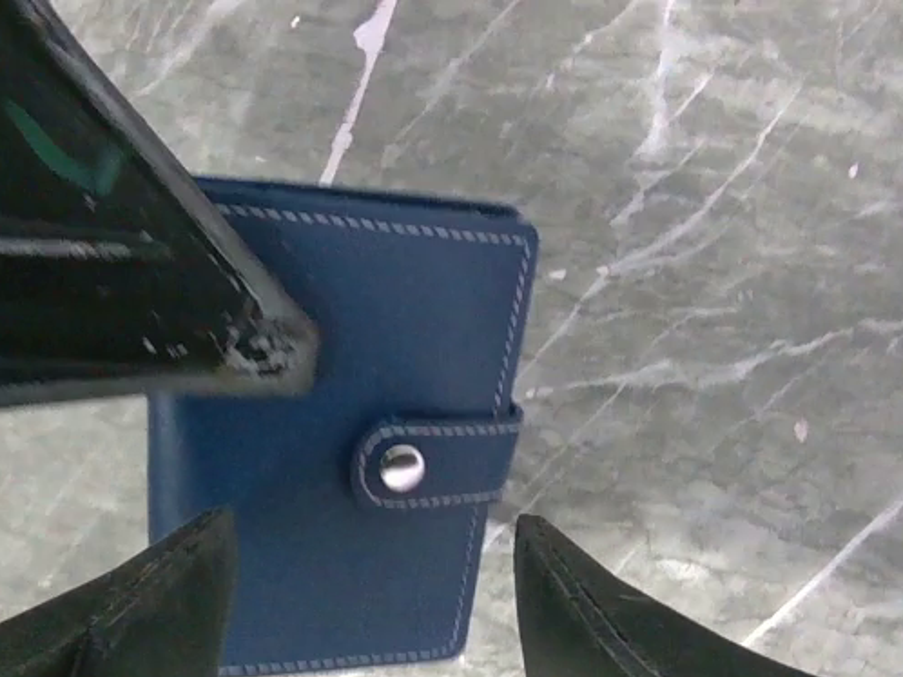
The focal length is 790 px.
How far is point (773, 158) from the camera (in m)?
0.23
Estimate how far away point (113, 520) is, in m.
0.27
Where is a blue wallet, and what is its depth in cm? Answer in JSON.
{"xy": [356, 470], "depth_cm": 16.2}
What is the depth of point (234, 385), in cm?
14.0
